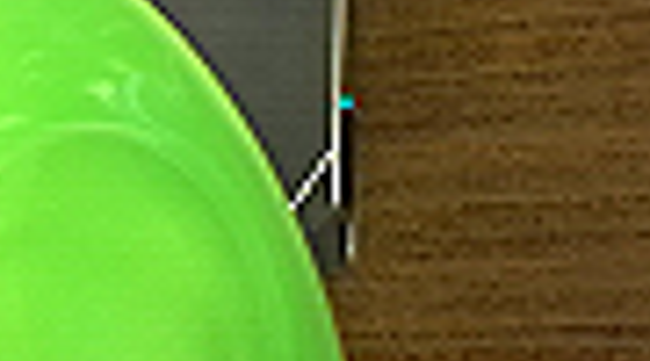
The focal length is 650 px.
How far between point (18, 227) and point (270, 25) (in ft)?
0.919

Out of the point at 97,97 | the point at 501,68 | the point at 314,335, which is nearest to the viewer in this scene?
the point at 314,335

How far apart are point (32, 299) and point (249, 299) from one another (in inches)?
2.55

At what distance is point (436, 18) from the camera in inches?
27.83

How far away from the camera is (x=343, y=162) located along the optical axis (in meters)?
0.415

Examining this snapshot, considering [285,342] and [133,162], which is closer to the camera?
[285,342]

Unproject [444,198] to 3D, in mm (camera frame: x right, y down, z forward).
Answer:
(117, 18, 697)

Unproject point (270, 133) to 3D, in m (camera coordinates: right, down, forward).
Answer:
(-0.034, -0.029, 0.408)

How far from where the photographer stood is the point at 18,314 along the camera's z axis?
0.550 ft

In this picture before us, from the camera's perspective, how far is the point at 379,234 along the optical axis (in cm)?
69.2

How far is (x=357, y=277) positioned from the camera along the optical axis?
0.688 m

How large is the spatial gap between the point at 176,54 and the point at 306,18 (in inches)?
12.12

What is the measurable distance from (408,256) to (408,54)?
0.210 metres

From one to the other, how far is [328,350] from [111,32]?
0.253ft

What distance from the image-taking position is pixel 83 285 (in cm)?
16.5

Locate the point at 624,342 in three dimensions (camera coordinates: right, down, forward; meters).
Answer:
(0.283, 0.156, 0.702)

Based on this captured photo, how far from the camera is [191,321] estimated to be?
158mm

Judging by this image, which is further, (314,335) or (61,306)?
(61,306)

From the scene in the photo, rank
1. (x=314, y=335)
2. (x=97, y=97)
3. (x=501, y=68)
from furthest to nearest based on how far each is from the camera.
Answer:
(x=501, y=68) > (x=97, y=97) > (x=314, y=335)

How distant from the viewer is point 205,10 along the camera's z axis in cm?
42.2

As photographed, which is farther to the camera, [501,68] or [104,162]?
[501,68]

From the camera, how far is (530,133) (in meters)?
0.661

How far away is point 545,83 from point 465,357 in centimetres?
28.7
